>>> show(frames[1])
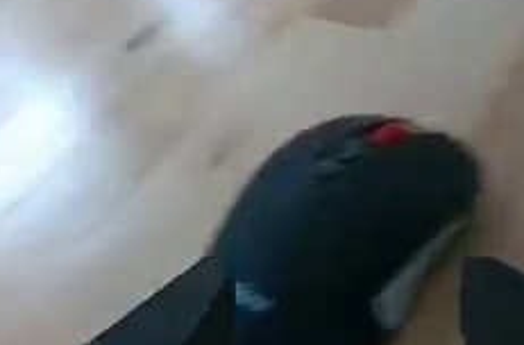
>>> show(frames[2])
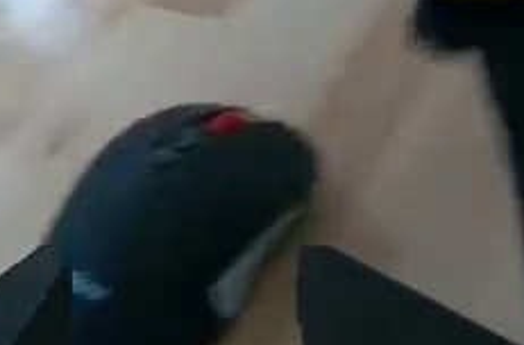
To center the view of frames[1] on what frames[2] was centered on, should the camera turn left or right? right
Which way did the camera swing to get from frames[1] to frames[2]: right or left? right
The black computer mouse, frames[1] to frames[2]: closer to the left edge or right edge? left edge
